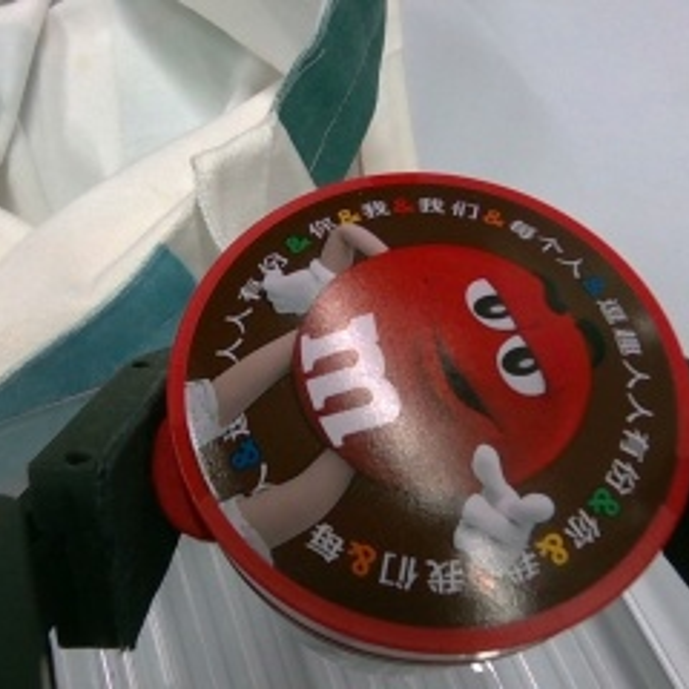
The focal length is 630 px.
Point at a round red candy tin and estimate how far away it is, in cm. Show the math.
Pixel: (434, 411)
Edge pixels: (205, 527), (655, 302)
Size in the image = sqrt((655 - 205)^2 + (527 - 302)^2) = 503 px
Physical size ≈ 6.5 cm
Distance from the camera = focal length * physical size / size in the image = 630 * 6.5 / 503 = 8.1 cm
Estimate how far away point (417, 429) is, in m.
0.076
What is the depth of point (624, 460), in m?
0.075
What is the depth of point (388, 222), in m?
0.089
